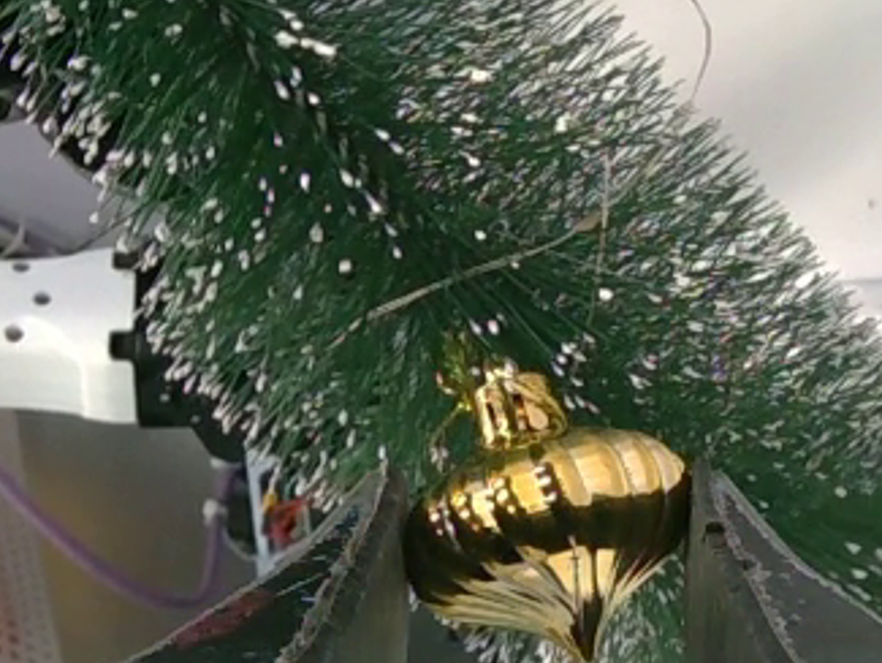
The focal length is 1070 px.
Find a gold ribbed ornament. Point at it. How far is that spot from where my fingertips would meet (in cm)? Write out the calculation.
Where the fingertips would meet: at (556, 496), depth ≈ 14.9 cm
Gold ribbed ornament: at (538, 539), depth ≈ 12.9 cm
Ahead = object depth - fingertip depth = 12.9 - 14.9 = -2.0 cm
Right of the fingertips ≈ -0.2 cm
Down from the fingertips ≈ 0.3 cm
Distance = sqrt(ahead^2 + right^2 + down^2) = sqrt((-2.0)^2 + (-0.2)^2 + 0.3^2) = 2.0 cm
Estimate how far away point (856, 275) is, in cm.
45.1
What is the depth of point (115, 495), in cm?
67.8
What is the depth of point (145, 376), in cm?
45.2
